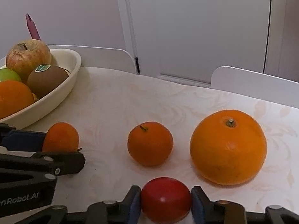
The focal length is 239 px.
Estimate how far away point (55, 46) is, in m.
0.351
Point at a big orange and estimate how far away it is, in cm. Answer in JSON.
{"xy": [228, 146], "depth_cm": 15.4}
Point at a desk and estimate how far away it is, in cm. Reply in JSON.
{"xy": [129, 99], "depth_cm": 26.9}
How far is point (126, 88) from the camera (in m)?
0.286
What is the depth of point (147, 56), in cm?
137.6
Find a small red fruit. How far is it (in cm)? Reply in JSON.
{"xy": [166, 200], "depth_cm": 12.8}
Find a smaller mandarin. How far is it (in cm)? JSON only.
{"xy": [150, 143], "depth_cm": 18.0}
